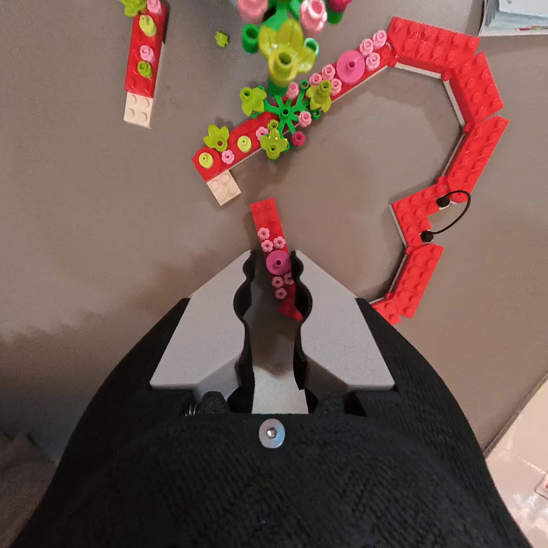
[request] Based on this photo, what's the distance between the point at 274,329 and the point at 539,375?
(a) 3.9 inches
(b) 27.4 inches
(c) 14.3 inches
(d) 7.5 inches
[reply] d
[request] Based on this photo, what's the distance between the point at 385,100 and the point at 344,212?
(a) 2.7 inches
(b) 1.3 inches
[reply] a
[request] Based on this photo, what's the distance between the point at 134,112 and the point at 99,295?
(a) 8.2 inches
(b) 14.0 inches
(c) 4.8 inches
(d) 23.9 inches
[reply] c
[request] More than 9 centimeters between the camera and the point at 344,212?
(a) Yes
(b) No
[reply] a
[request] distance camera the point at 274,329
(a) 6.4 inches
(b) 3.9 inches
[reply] a
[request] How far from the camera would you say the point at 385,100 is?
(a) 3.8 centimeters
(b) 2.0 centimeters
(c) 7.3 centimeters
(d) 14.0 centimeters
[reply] d
